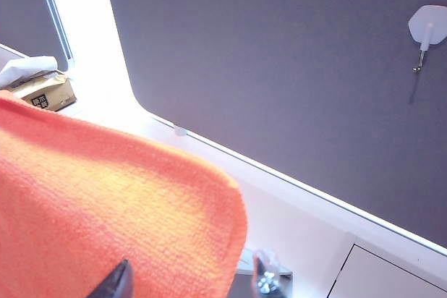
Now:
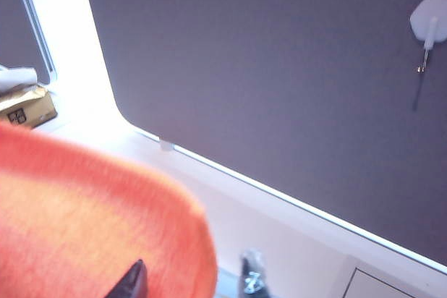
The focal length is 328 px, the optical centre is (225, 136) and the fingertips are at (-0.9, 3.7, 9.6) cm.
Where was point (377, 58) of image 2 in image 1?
[379, 57]
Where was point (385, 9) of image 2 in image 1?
[387, 14]
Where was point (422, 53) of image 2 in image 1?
[419, 54]
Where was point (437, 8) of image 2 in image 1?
[433, 15]
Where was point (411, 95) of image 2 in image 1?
[408, 91]
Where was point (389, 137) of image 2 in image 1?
[387, 128]
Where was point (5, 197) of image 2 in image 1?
[71, 174]
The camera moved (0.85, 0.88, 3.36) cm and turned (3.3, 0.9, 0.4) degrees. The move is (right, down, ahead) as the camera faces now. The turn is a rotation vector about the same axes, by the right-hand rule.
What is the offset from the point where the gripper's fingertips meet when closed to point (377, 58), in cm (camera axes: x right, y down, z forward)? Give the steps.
In image 1: (379, 57)
Lens distortion: small
Without the rotation = (379, 57) rotated by (-3.3, -0.9, -0.4) degrees = (370, 76)
Parallax in y = 76 - 58 = 18 px
Pixels from centre = 76 - 136 = -60 px
Depth = (focal length × move down - pixels from centre × move ahead) / parallax = (328 × 0.88 - (-60) × 3.36) / 18 = (288.64 - (-201.6)) / 18 = 490.24 / 18 = 27.2 cm
Right of the camera = (x - centre x) × depth / focal length = (377 - 225) × 27.2 / 328 = 12.6 cm
Down from the camera = (y - centre y) × depth / focal length = (58 - 136) × 27.2 / 328 = -6.5 cm
From the fingertips = (right, down, depth) - fingertips = (12.6, -6.5, 27.2) - (-0.9, 3.7, 9.6) = (13.5, -10.2, 17.6) cm
Between the fingers? no
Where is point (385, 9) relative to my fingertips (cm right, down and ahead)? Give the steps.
In image 1: (387, 14)
Lens distortion: small
Without the rotation = (387, 14) rotated by (-3.3, -0.9, -0.4) degrees = (377, 35)
Parallax in y = 35 - 9 = 26 px
Pixels from centre = 35 - 136 = -101 px
Depth = (focal length × move down - pixels from centre × move ahead) / parallax = (328 × 0.88 - (-101) × 3.36) / 26 = (288.64 - (-339.36)) / 26 = 628 / 26 = 24.2 cm
Right of the camera = (x - centre x) × depth / focal length = (385 - 225) × 24.2 / 328 = 11.8 cm
Down from the camera = (y - centre y) × depth / focal length = (9 - 136) × 24.2 / 328 = -9.4 cm
From the fingertips = (right, down, depth) - fingertips = (11.8, -9.4, 24.2) - (-0.9, 3.7, 9.6) = (12.7, -13.1, 14.6) cm
Between the fingers? no
